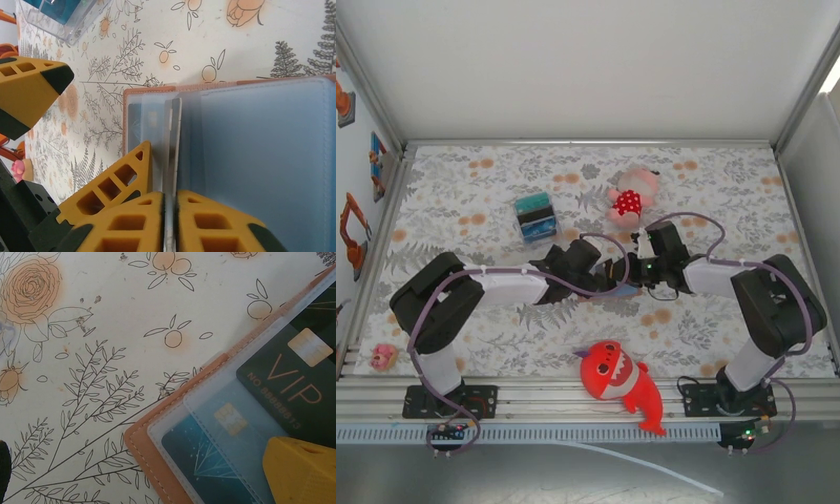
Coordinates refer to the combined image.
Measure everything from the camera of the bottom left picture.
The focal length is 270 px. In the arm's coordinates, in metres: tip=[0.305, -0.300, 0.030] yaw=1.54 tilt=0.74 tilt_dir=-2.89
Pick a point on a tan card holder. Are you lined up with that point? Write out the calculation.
Tan card holder: pixel (147, 455)
Spot straight below the gripper: (148, 447)
Gap right in the image ≈ -0.001 m
Gap up in the image ≈ -0.004 m
Image right, in the arm's axes = (cos(yaw), sin(yaw)) = (cos(1.54), sin(1.54)) = (0.031, 1.000)
Image up, in the arm's axes = (-sin(yaw), cos(yaw)) = (-1.000, 0.031)
Move = gap right · image right + gap up · image up = -0.001 · (0.031, 1.000) + (-0.004) · (-1.000, 0.031) = (0.004, -0.001) m
New position = tip + move = (0.305, -0.300) + (0.004, -0.001) = (0.309, -0.301) m
Length of the move = √(0.004² + (-0.001)²) = 0.004 m
Lined up (within 0.02 m)? 0.004 < 0.02, so yes
